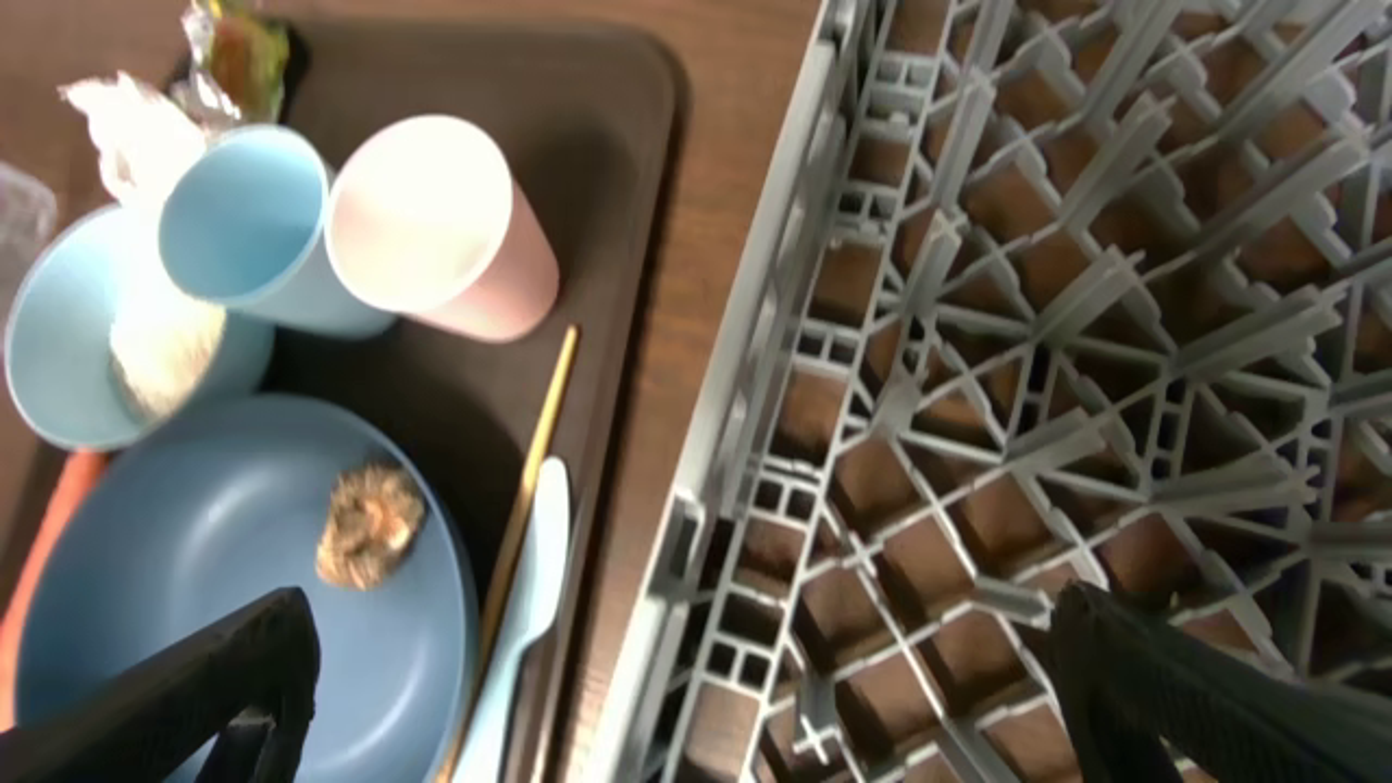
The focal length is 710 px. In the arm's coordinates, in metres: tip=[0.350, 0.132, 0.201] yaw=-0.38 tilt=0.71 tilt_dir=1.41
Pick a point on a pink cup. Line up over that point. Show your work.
Pink cup: at (442, 257)
Going straight down, the gripper lands at: (776, 601)
Gap right in the image ≈ -0.144 m
Gap up in the image ≈ 0.144 m
Image right, in the arm's axes = (cos(yaw), sin(yaw)) = (cos(-0.38), sin(-0.38)) = (0.929, -0.371)
Image up, in the arm's axes = (-sin(yaw), cos(yaw)) = (0.371, 0.929)
Move = gap right · image right + gap up · image up = -0.144 · (0.929, -0.371) + 0.144 · (0.371, 0.929) = (-0.080, 0.187) m
New position = tip + move = (0.350, 0.132) + (-0.080, 0.187) = (0.270, 0.319) m
Length of the move = √((-0.080)² + 0.187²) = 0.203 m
Lined up before moving (within 0.02 m)? 0.203 ≥ 0.02, so no
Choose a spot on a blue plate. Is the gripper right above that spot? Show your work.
Blue plate: at (196, 529)
Going straight down, the gripper lands at: (776, 601)
Gap right in the image ≈ -0.271 m
Gap up in the image ≈ 0.027 m
Image right, in the arm's axes = (cos(yaw), sin(yaw)) = (cos(-0.38), sin(-0.38)) = (0.929, -0.371)
Image up, in the arm's axes = (-sin(yaw), cos(yaw)) = (0.371, 0.929)
Move = gap right · image right + gap up · image up = -0.271 · (0.929, -0.371) + 0.027 · (0.371, 0.929) = (-0.242, 0.126) m
New position = tip + move = (0.350, 0.132) + (-0.242, 0.126) = (0.108, 0.258) m
Length of the move = √((-0.242)² + 0.126²) = 0.273 m
Lined up (within 0.02 m)? 0.273 ≥ 0.02, so no
